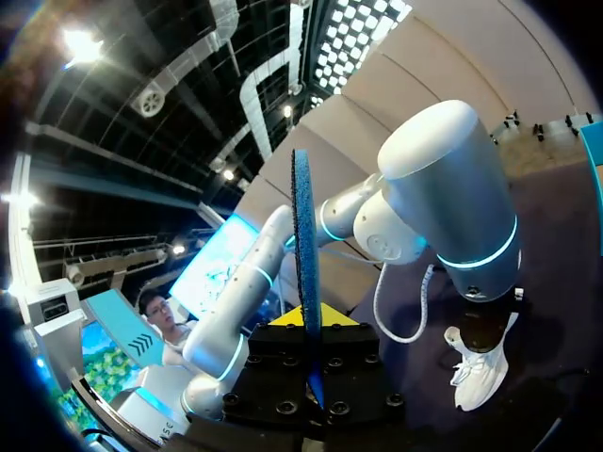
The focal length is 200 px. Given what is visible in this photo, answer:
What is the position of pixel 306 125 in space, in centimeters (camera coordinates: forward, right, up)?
(175.0, -7.9, 103.9)

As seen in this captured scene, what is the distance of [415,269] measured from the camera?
2.477 feet

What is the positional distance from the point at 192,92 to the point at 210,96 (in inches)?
25.71

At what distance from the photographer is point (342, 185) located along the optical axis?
189.2 cm

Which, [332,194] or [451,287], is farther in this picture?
[332,194]

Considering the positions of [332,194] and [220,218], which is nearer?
[332,194]

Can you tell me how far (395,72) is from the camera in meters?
1.637

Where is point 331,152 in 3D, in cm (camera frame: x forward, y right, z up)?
(182.2, 15.9, 77.6)

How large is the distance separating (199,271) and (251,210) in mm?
831

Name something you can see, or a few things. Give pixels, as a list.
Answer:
- insole (303, 236)
- shoe (480, 372)

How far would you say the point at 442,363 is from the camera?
36.1cm

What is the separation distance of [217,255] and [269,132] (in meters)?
5.714

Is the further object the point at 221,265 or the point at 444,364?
the point at 221,265

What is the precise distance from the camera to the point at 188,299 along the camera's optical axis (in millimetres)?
1442

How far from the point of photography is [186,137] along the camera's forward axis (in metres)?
4.081

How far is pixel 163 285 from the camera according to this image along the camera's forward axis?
5.251 metres

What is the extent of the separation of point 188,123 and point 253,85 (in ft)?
6.509

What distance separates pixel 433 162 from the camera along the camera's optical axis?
0.316 ft
